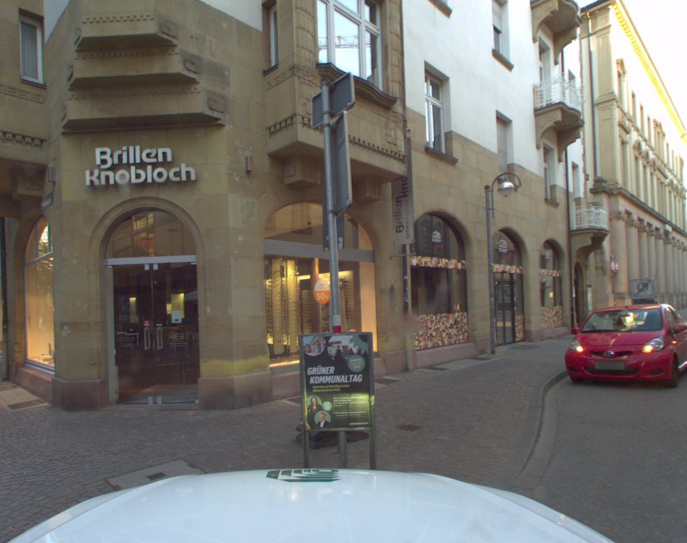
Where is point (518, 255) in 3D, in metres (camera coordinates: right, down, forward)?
(5.88, -0.49, 15.88)

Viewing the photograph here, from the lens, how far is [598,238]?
20648 millimetres

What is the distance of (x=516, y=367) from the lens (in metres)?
10.0

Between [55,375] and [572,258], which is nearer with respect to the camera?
[55,375]

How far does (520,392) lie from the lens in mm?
7248

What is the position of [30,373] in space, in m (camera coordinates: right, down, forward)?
(-6.08, 1.93, 7.84)

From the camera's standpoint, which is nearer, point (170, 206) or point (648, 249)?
point (170, 206)

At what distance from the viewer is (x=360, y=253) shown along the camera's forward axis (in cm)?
921

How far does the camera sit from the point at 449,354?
11.2 m

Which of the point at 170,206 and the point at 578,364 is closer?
the point at 170,206

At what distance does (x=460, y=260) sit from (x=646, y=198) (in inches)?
1049

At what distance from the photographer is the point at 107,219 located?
6448 mm

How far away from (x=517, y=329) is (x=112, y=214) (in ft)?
42.5

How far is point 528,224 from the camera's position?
51.7 ft

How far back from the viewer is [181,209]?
21.4 feet

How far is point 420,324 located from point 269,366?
192 inches

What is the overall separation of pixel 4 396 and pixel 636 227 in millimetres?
32527

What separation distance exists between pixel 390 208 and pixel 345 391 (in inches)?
242

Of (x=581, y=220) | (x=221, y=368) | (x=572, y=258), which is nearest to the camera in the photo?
(x=221, y=368)

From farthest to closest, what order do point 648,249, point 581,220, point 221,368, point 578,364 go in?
point 648,249
point 581,220
point 578,364
point 221,368

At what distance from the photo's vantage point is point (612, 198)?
26.4 metres

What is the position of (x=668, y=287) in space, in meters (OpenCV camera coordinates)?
(26.56, 1.42, 39.58)

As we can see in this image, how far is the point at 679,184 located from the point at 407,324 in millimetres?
45280
